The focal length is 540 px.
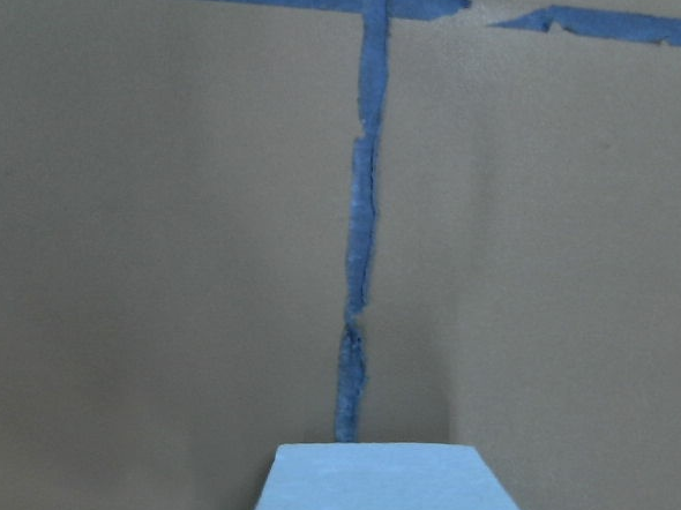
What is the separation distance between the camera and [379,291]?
0.584 feet

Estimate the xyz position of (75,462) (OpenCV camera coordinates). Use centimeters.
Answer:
(-8.3, 6.5, 16.8)

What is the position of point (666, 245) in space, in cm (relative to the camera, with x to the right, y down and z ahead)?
(11.4, -0.3, 18.7)

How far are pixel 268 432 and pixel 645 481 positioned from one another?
0.130 meters

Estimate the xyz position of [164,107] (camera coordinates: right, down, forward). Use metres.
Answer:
(-0.057, -0.048, 0.176)

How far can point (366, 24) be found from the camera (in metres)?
0.182

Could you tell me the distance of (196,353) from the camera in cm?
17.2

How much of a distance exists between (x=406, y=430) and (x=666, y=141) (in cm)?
13.6

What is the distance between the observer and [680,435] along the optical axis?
0.184m

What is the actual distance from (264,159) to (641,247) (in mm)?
133

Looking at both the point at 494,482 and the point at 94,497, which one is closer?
the point at 494,482

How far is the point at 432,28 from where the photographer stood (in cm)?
18.4

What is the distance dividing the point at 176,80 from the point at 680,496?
22.2 centimetres

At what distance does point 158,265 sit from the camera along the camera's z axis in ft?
0.567

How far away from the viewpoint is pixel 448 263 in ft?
0.592

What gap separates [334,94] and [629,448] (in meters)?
0.157

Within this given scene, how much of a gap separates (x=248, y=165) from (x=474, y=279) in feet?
0.277

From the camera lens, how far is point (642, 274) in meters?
0.186

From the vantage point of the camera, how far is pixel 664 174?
188mm

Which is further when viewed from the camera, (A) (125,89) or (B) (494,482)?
(A) (125,89)

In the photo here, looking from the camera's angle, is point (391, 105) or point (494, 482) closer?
point (494, 482)
